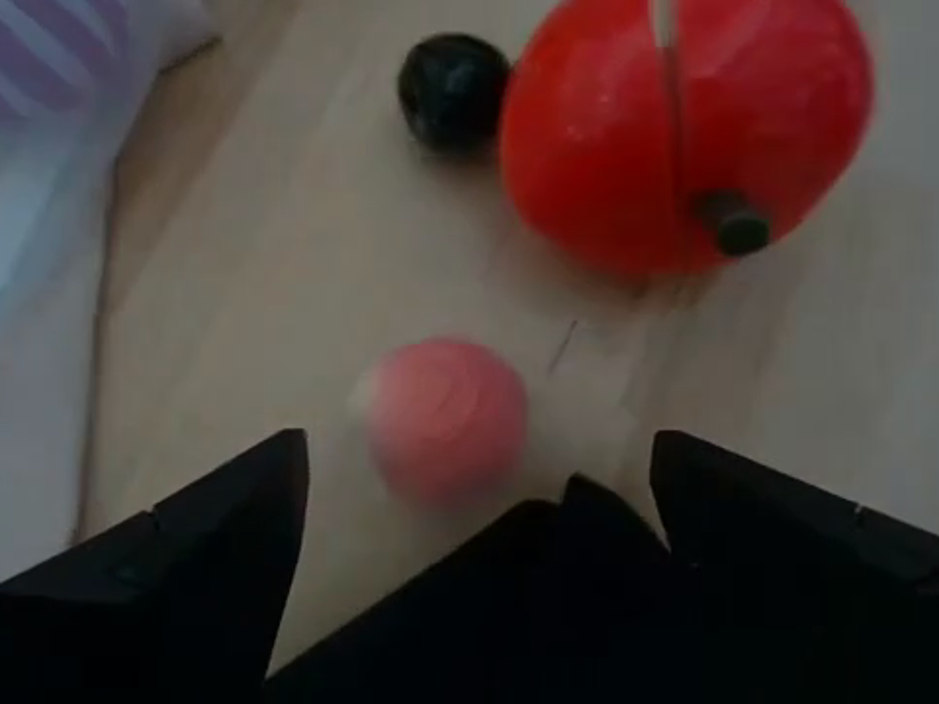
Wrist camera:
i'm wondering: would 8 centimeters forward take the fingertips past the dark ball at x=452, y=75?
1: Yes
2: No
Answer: 1
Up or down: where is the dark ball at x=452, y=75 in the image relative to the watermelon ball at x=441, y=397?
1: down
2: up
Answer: 2
